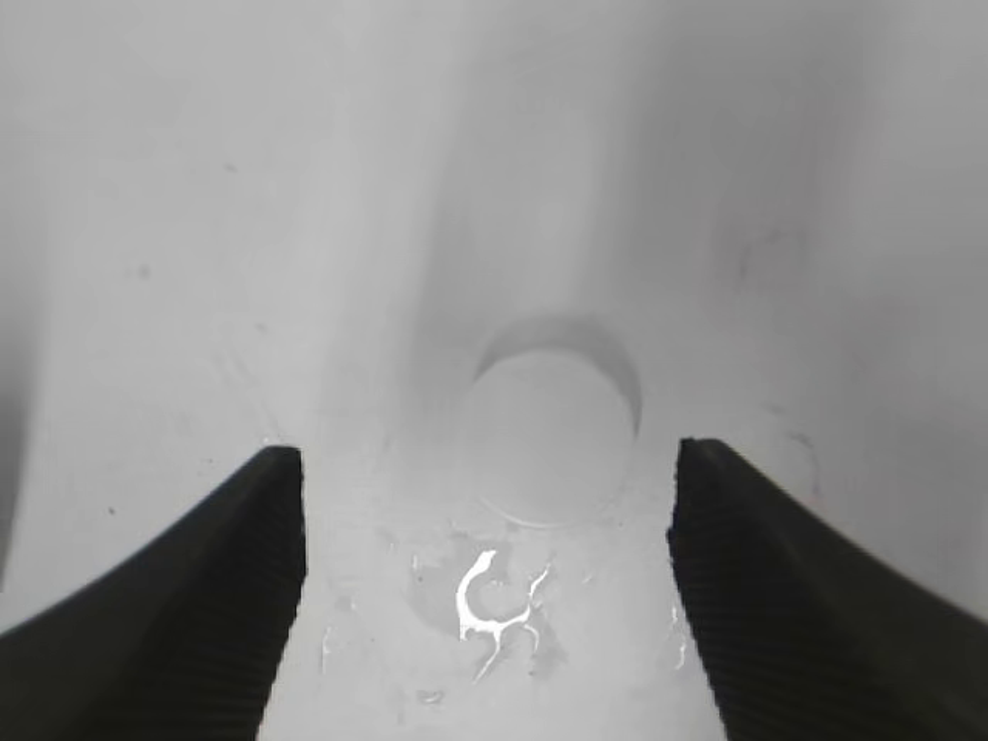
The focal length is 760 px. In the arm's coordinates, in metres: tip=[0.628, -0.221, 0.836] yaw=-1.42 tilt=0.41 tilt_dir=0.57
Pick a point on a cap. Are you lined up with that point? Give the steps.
Cap: pixel (551, 437)
Going straight down, the gripper lands at: (525, 443)
Error right in the picture: about 0.005 m
Error up in the picture: about 0.001 m
Picture right, in the arm's axes = (cos(yaw), sin(yaw)) = (cos(-1.42), sin(-1.42)) = (0.150, -0.989)
Picture up, in the arm's axes = (-sin(yaw), cos(yaw)) = (0.989, 0.150)
Move = error right * picture right + error up * picture up = 0.005 * (0.150, -0.989) + 0.001 * (0.989, 0.150) = (0.002, -0.005) m
Target = tip + move = (0.628, -0.221) + (0.002, -0.005) = (0.630, -0.226) m
Distance to move = sqrt(0.002^2 + (-0.005)^2) = 0.005 m
Lined up (within 0.02 m)? 0.005 < 0.02, so yes
